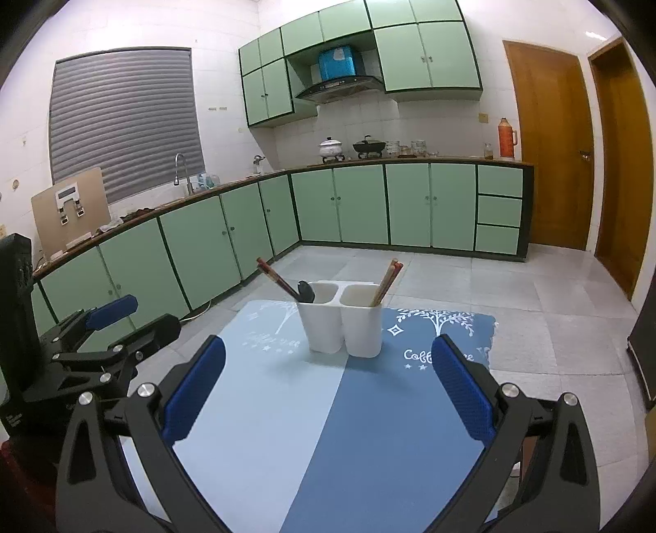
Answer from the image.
> Measure how much further back the spot at pixel 472,211 is relative to the spot at pixel 337,476.
141.1 cm
> Measure how much further back the white two-compartment utensil holder at pixel 340,323 is relative to the spot at pixel 251,419.
9.0 cm
> Measure how much further back the spot at pixel 297,233 is relative to the spot at pixel 131,365.
243.2 cm
> Measure how much further back the black spoon at pixel 305,291 is relative to the two-tone blue mat at pixel 369,430.
15.5 cm
> Measure how much further back the spot at pixel 404,249 is relative to the spot at pixel 201,426.
176.4 cm
